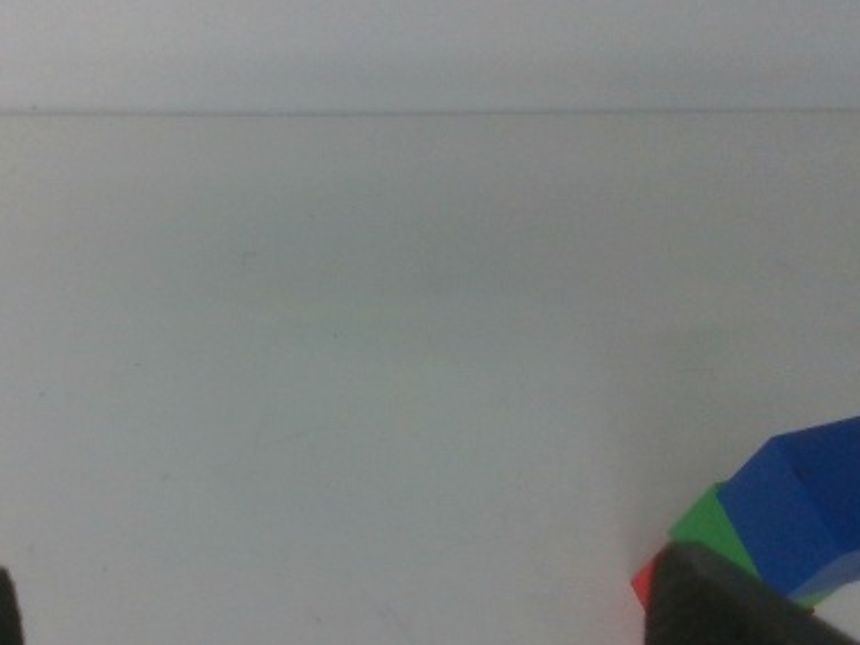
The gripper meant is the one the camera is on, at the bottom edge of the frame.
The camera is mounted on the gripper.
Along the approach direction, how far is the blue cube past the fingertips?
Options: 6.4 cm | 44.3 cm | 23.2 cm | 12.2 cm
23.2 cm
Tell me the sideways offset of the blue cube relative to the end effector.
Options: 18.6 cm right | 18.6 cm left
18.6 cm right
